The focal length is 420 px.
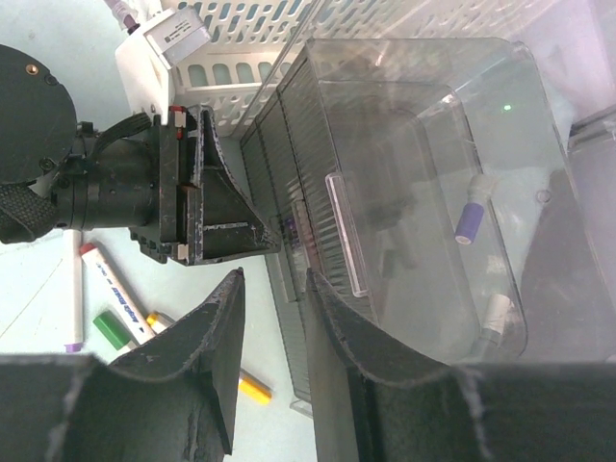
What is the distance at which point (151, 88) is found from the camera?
9.85 inches

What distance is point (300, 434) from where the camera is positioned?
360 millimetres

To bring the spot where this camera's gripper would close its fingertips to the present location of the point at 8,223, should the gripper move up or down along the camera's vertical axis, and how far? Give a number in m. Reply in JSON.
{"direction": "up", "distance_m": 0.021}

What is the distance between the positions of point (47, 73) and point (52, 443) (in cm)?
17.4

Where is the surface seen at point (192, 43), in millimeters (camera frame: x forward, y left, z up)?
(252, 72, 116)

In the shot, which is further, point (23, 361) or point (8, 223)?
point (8, 223)

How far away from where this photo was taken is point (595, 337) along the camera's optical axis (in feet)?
0.972

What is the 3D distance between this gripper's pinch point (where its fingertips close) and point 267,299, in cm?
22.8

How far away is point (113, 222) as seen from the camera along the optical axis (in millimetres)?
246

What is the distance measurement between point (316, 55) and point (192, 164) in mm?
103

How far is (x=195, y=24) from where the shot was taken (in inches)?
9.93

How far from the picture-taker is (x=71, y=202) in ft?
0.725

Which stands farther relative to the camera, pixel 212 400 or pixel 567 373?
pixel 212 400

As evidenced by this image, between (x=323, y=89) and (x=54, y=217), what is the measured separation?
170mm

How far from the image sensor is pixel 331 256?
263mm

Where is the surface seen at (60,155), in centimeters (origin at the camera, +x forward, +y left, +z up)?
(15.7, 9.8, 3.0)

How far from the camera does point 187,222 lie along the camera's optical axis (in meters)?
0.252

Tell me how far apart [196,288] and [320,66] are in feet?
0.662

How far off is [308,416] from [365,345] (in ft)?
1.027

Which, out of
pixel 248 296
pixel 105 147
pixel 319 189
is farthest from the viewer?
pixel 248 296

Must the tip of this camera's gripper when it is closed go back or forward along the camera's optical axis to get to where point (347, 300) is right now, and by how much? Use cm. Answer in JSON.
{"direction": "forward", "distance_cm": 10.1}

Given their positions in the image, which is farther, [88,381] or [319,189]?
[319,189]

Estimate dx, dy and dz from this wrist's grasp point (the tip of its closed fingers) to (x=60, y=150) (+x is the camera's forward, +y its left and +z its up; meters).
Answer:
(0.008, 0.086, 0.049)

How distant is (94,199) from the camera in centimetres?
22.8

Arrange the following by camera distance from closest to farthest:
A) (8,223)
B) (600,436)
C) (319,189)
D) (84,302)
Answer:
1. (600,436)
2. (8,223)
3. (319,189)
4. (84,302)

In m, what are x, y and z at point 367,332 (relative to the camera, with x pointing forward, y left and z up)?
(0.091, -0.013, -0.022)

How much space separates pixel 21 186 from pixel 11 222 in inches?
2.07
